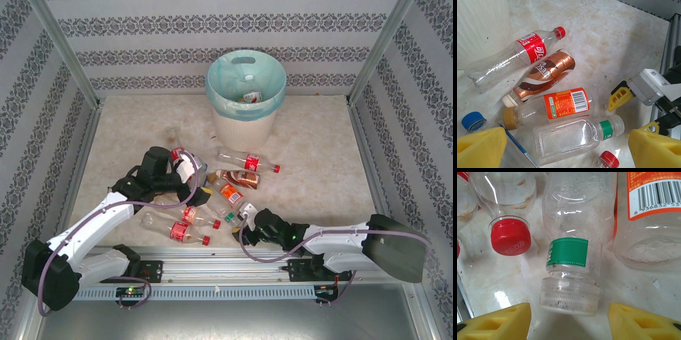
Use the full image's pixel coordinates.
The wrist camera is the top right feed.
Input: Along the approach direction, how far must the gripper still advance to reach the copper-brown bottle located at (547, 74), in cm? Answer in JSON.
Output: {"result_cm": 18.1}
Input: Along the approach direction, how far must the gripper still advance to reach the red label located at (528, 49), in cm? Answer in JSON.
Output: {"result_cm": 22.4}
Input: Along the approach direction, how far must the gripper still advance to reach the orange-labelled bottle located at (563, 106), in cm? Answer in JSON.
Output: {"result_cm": 12.7}
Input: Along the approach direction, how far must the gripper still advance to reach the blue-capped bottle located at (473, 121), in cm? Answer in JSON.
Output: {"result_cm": 10.3}
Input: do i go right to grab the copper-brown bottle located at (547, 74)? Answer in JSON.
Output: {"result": false}
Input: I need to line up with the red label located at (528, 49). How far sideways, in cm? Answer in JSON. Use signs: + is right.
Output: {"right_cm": -8.3}
